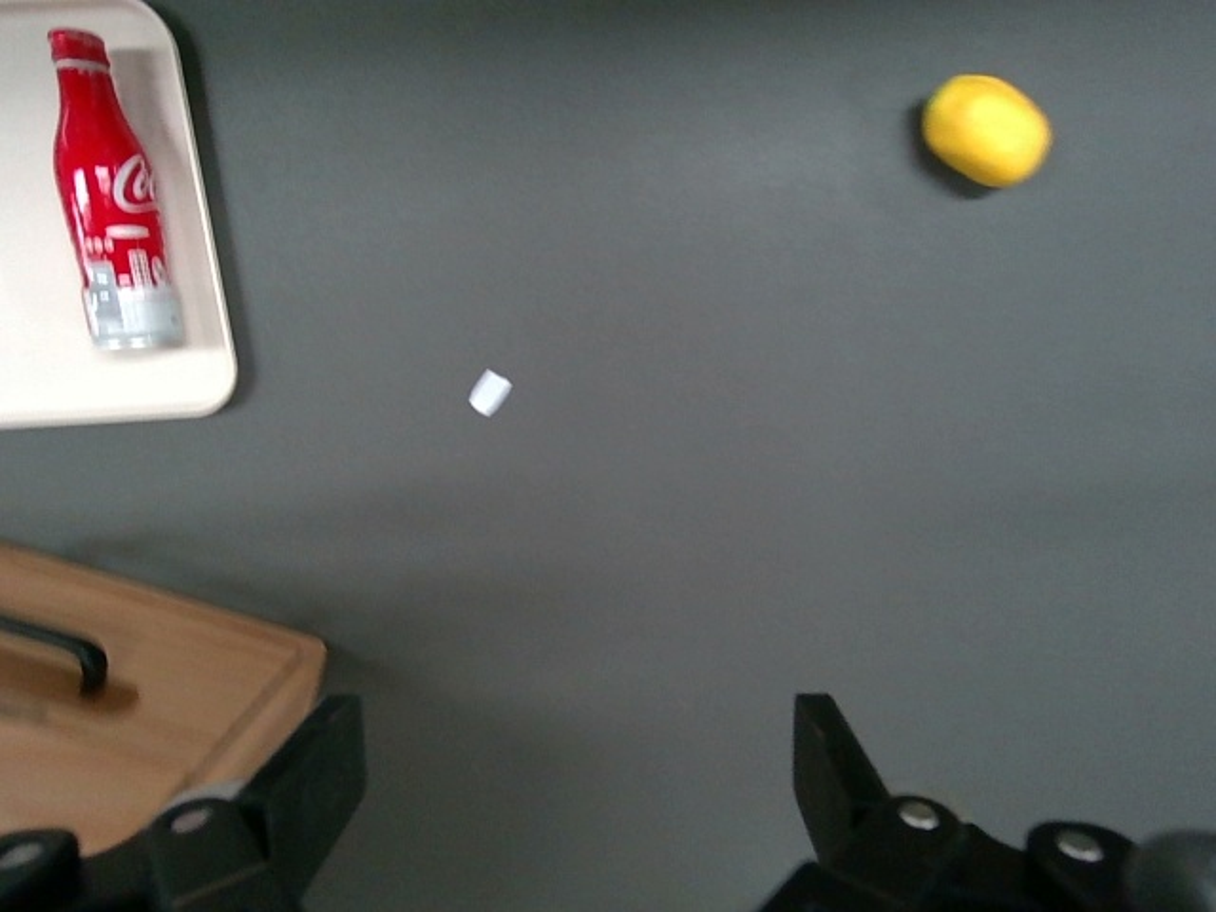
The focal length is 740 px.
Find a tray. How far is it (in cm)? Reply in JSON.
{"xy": [57, 380], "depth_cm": 51.8}
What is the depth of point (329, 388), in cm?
52.8
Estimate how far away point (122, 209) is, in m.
0.470
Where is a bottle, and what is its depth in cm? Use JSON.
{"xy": [103, 175], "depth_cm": 46.2}
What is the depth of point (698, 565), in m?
0.567
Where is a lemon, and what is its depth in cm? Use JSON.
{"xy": [981, 124], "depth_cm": 45.1}
